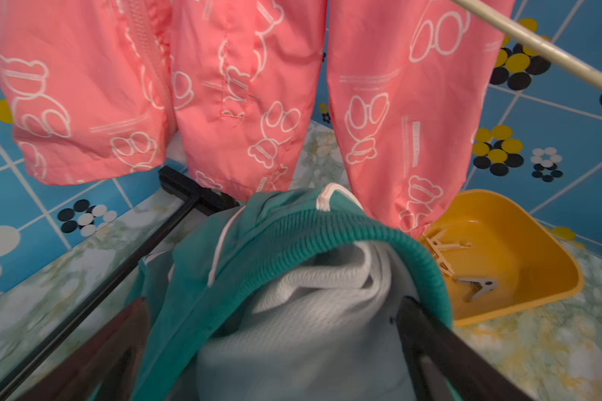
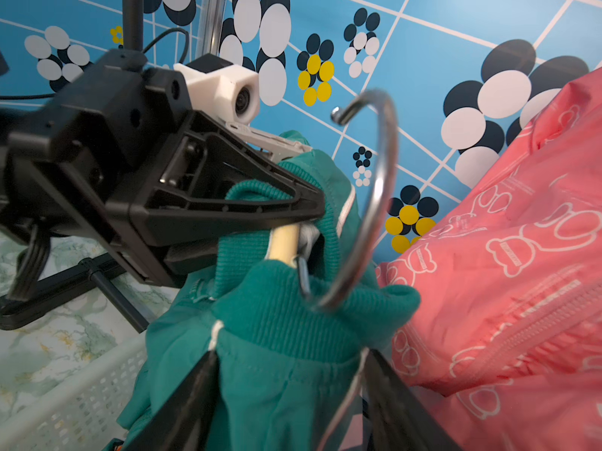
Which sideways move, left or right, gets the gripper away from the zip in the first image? right
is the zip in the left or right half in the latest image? right
